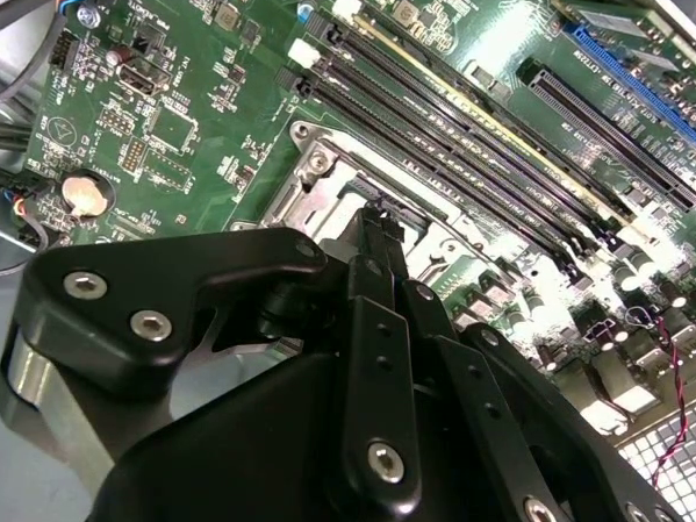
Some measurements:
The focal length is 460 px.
line length the surface at column 93, row 462 to the surface at column 618, row 477	3.5 inches
line length the surface at column 407, row 41 to the surface at column 346, row 357	5.0 inches
line length the surface at column 216, row 440 to the surface at column 72, row 416	0.9 inches
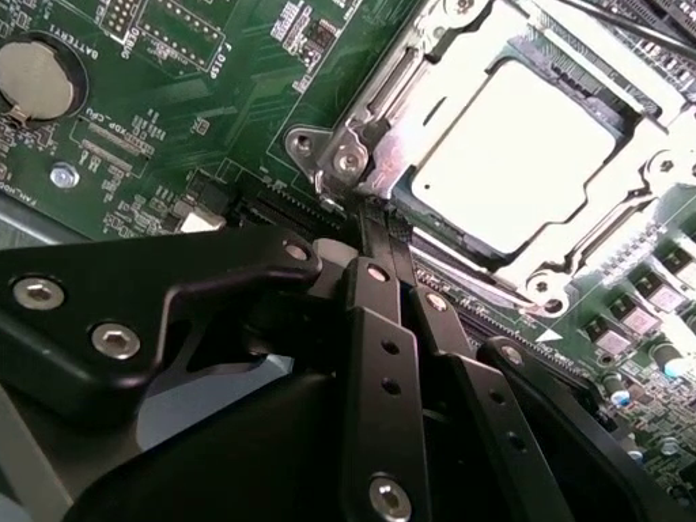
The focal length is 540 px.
line length the surface at column 511, row 234 to the surface at column 609, row 461	2.9 inches
line length the surface at column 661, row 63 to the surface at column 559, row 102	1.1 inches
line length the surface at column 552, row 190 to the surface at column 419, row 305	2.2 inches
